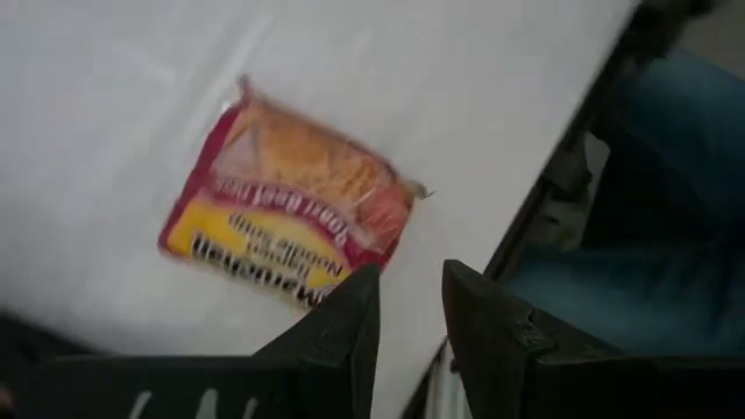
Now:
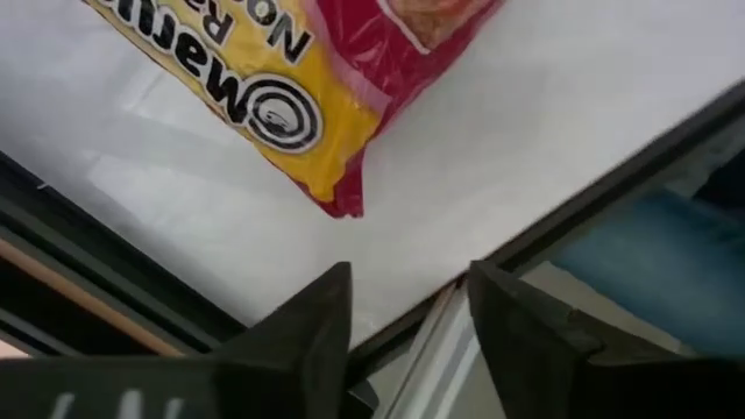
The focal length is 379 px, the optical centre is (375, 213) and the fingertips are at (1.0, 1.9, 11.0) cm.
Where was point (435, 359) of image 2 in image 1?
[441, 411]
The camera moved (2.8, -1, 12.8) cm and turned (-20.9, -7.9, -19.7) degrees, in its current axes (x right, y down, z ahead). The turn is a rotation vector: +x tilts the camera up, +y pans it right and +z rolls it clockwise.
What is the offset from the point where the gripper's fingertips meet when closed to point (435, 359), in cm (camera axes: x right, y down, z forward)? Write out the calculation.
Match in image 1: (441, 411)
Lens distortion: small
Corrected for the turn = (441, 411) rotated by (20.9, 7.9, 19.7) degrees = (442, 280)
Shift in y = 280 - 359 = -79 px
Pixels from centre = 280 - 213 = 67 px
Depth = (focal length * move down - pixels from centre * move ahead) / shift = (379 * (-1) - 67 * 12.8) / (-79) = (-379 - 857.6) / (-79) = -1236.6 / (-79) = 15.7 cm
Right of the camera = (x - centre x) * depth / focal length = (435 - 375) * 15.7 / 379 = 2.5 cm
Down from the camera = (y - centre y) * depth / focal length = (359 - 213) * 15.7 / 379 = 6.0 cm
Offset = (right, down, depth) - fingertips = (2.5, 6.0, 15.7) - (1.0, 1.9, 11.0) = (1.5, 4.1, 4.7) cm
Would the fingertips close on that exact spot? no
